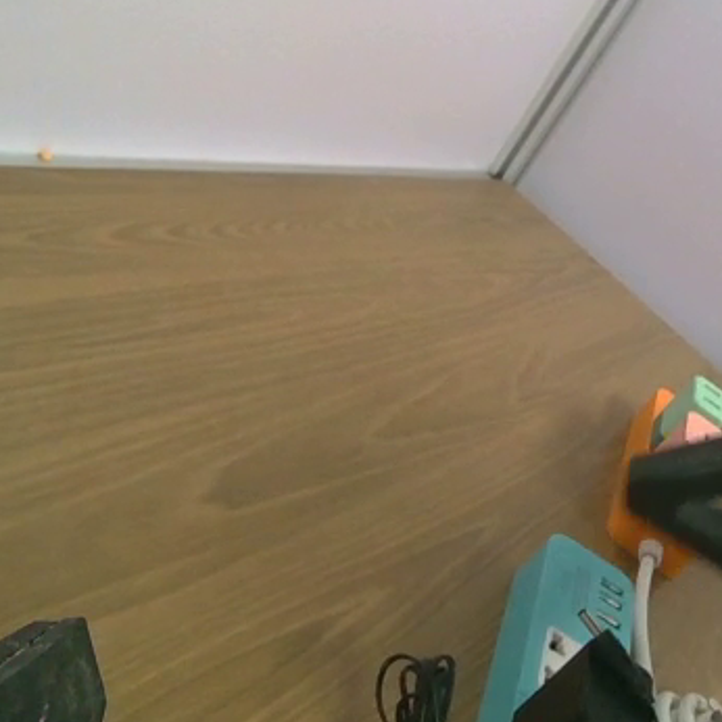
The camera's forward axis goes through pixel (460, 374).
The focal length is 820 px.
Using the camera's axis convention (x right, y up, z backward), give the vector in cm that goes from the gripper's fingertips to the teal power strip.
(4.8, -5.9, -27.1)
